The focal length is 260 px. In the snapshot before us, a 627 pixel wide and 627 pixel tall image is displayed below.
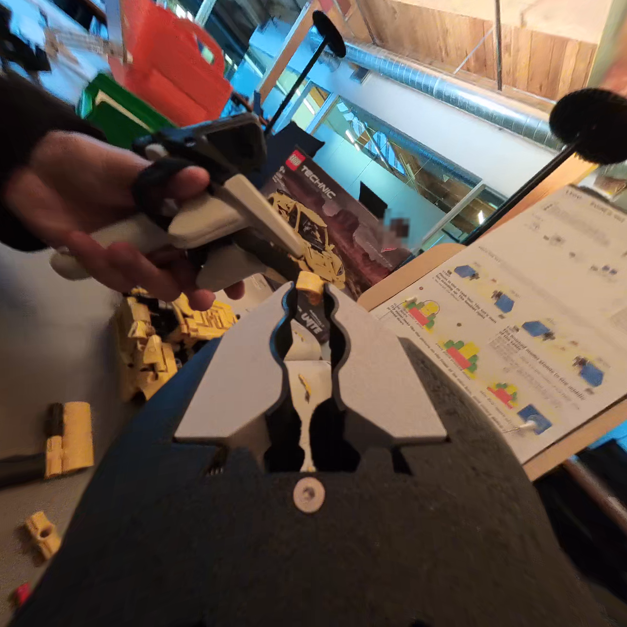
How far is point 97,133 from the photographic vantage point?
20.5 centimetres

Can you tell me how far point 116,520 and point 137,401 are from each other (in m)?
0.22

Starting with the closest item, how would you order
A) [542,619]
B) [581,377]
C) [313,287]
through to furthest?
[542,619], [313,287], [581,377]

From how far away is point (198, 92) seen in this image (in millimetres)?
898

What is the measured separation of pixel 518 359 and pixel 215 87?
118.9cm

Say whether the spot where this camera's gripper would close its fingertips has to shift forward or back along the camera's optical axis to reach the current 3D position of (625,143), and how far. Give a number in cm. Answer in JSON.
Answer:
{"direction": "forward", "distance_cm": 96.5}

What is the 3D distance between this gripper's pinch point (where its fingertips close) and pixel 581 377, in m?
0.41

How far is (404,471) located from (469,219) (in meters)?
4.70

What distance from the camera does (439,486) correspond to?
0.05 meters

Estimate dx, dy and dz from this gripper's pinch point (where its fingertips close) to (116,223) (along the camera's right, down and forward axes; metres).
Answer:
(-0.133, -0.046, 0.027)

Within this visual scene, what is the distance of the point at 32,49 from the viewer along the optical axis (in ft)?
1.79

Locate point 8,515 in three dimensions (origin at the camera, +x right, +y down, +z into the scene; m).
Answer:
(-0.166, 0.110, 0.143)

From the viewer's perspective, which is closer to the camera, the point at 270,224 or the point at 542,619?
the point at 542,619

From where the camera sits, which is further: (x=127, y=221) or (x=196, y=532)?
(x=127, y=221)

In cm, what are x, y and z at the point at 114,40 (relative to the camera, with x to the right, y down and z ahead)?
(-58.6, -80.2, 77.3)

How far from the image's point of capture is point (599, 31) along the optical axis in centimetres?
208.8

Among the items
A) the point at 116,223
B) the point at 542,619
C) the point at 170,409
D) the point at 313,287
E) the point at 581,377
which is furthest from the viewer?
the point at 581,377

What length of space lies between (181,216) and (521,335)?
0.45 m

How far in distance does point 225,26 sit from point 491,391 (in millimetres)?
7040

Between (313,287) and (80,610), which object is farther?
(313,287)

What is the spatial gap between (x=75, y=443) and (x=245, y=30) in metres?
7.22

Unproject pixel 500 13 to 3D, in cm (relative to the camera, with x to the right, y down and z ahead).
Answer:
(166.1, -267.3, 234.2)

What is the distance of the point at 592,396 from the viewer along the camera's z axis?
1.088 ft

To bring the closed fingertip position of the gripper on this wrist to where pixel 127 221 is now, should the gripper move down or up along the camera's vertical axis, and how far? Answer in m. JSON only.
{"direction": "up", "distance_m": 0.048}

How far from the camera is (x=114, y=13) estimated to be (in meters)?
0.72

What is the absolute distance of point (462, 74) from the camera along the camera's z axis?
3.61 meters

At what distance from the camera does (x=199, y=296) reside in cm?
18.0
